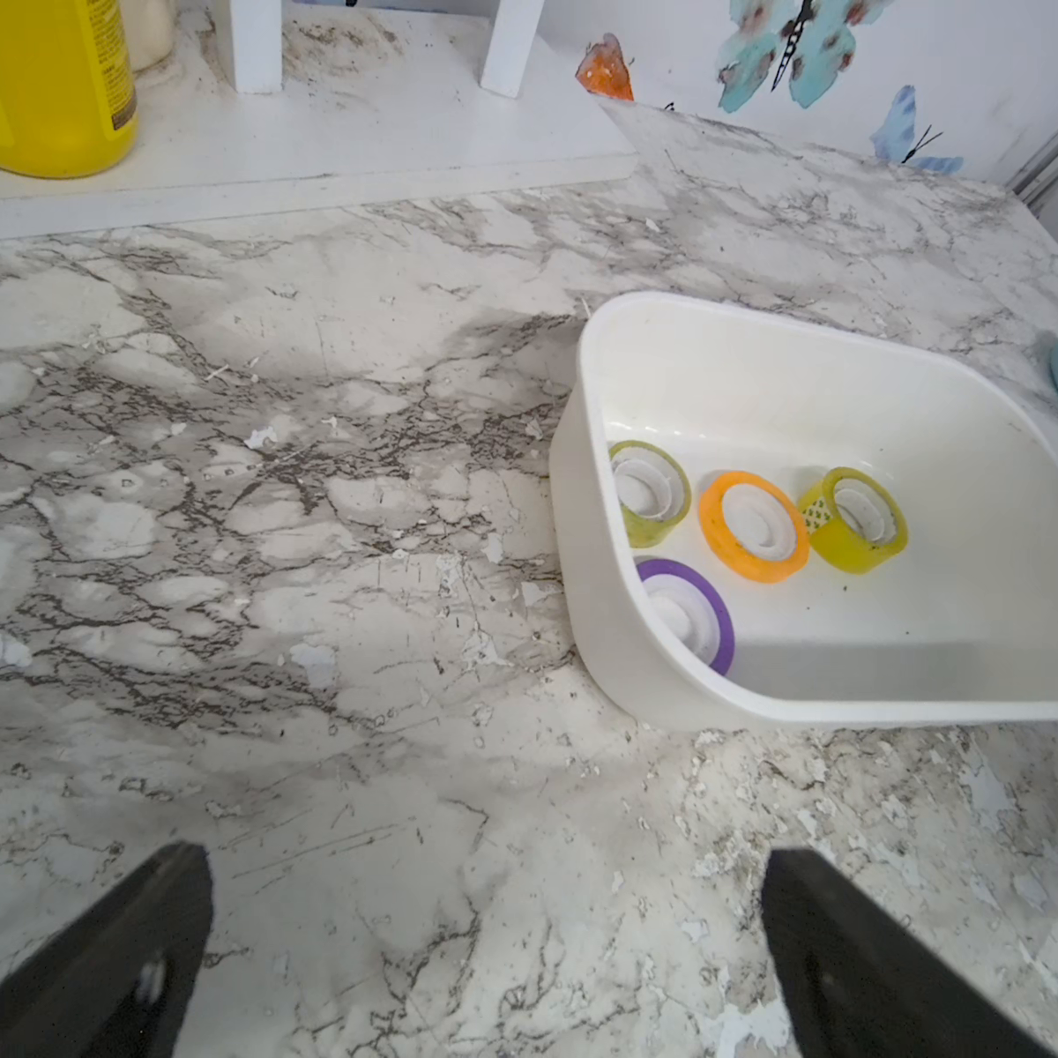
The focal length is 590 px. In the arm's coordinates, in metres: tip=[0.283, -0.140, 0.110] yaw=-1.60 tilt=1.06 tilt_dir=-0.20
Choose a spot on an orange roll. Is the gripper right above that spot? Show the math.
Orange roll: pixel (721, 540)
Going straight down, the gripper lands at: (388, 905)
Gap right in the picture ≈ 0.134 m
Gap up in the picture ≈ 0.133 m
Picture right, in the arm's axes = (cos(yaw), sin(yaw)) = (cos(-1.60), sin(-1.60)) = (-0.029, -1.000)
Picture up, in the arm's axes = (-sin(yaw), cos(yaw)) = (1.000, -0.029)
Move = gap right * picture right + gap up * picture up = 0.134 * (-0.029, -1.000) + 0.133 * (1.000, -0.029) = (0.129, -0.138) m
Goal = tip + move = (0.283, -0.140) + (0.129, -0.138) = (0.412, -0.278) m
Length of the move = sqrt(0.129^2 + (-0.138)^2) = 0.189 m
Lined up (within 0.02 m)? 0.189 >= 0.02, so no
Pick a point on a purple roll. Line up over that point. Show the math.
Purple roll: pixel (711, 601)
Going straight down, the gripper lands at: (388, 905)
Gap right in the picture ≈ 0.123 m
Gap up in the picture ≈ 0.104 m
Picture right, in the arm's axes = (cos(yaw), sin(yaw)) = (cos(-1.60), sin(-1.60)) = (-0.029, -1.000)
Picture up, in the arm's axes = (-sin(yaw), cos(yaw)) = (1.000, -0.029)
Move = gap right * picture right + gap up * picture up = 0.123 * (-0.029, -1.000) + 0.104 * (1.000, -0.029) = (0.100, -0.126) m
Goal = tip + move = (0.283, -0.140) + (0.100, -0.126) = (0.383, -0.266) m
Length of the move = sqrt(0.100^2 + (-0.126)^2) = 0.161 m
Lined up before moving (within 0.02 m)? 0.161 >= 0.02, so no
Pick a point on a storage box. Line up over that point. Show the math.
Storage box: pixel (985, 569)
Going straight down, the gripper lands at: (388, 905)
Gap right in the picture ≈ 0.271 m
Gap up in the picture ≈ 0.133 m
Picture right, in the arm's axes = (cos(yaw), sin(yaw)) = (cos(-1.60), sin(-1.60)) = (-0.029, -1.000)
Picture up, in the arm's axes = (-sin(yaw), cos(yaw)) = (1.000, -0.029)
Move = gap right * picture right + gap up * picture up = 0.271 * (-0.029, -1.000) + 0.133 * (1.000, -0.029) = (0.125, -0.275) m
Goal = tip + move = (0.283, -0.140) + (0.125, -0.275) = (0.408, -0.415) m
Length of the move = sqrt(0.125^2 + (-0.275)^2) = 0.302 m
Lined up before moving (within 0.02 m)? 0.302 >= 0.02, so no
